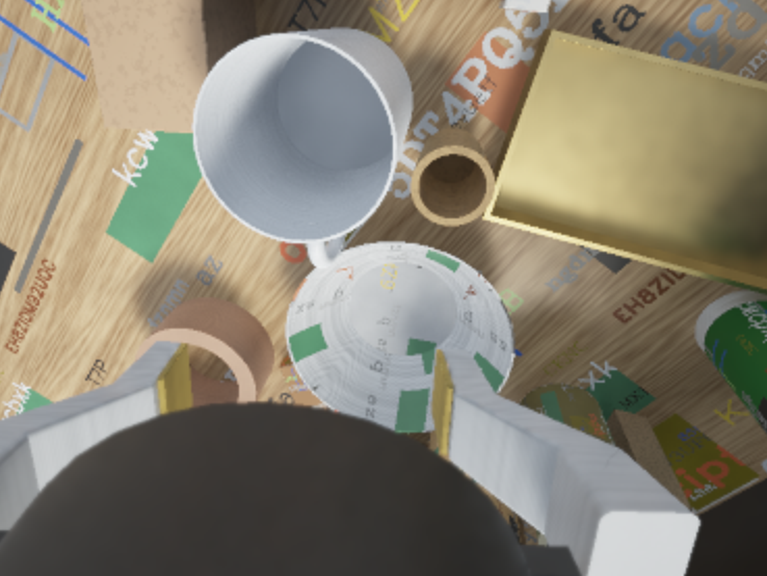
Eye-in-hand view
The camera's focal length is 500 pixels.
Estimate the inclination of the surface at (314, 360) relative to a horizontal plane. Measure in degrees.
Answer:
55
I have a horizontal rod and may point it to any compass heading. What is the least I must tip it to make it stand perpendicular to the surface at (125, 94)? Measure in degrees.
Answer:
90
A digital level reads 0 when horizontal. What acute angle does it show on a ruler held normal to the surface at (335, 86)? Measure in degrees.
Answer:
90
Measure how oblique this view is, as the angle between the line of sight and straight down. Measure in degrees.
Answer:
30
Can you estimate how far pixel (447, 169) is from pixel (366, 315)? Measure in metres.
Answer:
0.136
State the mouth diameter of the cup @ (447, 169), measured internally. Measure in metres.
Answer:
0.039
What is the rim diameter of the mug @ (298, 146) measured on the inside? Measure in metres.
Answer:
0.092
